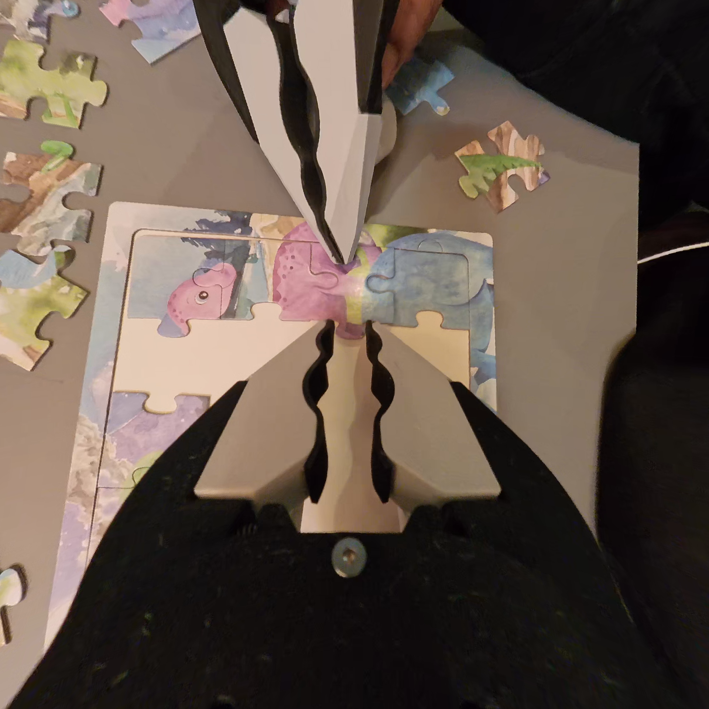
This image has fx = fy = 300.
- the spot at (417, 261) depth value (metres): 0.174
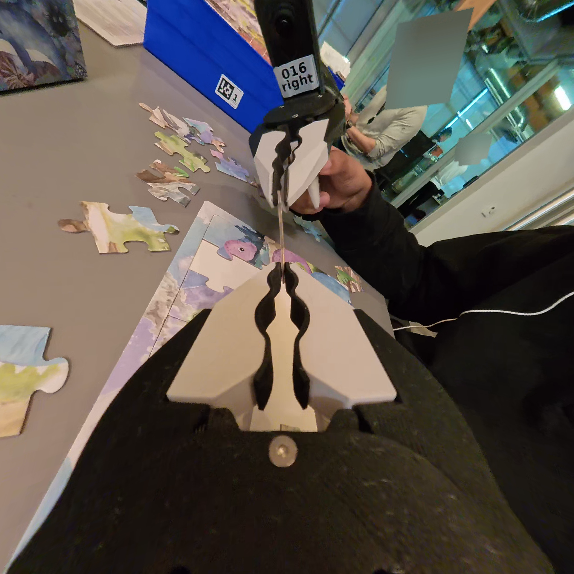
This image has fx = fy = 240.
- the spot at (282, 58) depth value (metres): 0.221
